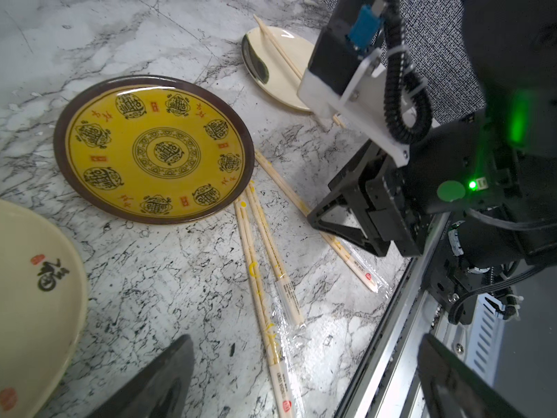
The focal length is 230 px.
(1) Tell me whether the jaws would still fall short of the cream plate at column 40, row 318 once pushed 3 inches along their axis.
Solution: no
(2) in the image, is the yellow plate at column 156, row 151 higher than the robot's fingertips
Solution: yes
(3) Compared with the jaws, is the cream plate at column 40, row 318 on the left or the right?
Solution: left
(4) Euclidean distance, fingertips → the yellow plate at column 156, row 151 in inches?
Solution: 7.8 inches
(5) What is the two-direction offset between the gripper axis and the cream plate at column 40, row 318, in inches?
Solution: left by 6.1 inches, down by 1.1 inches
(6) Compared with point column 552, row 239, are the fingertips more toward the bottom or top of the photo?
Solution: bottom
